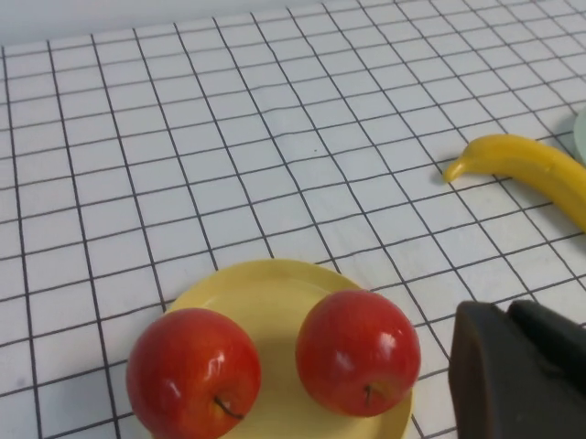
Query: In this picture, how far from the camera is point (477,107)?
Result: 61.7 centimetres
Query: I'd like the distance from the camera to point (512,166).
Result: 52.3 centimetres
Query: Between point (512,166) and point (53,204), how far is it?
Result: 41.9 centimetres
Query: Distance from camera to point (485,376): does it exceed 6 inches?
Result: no
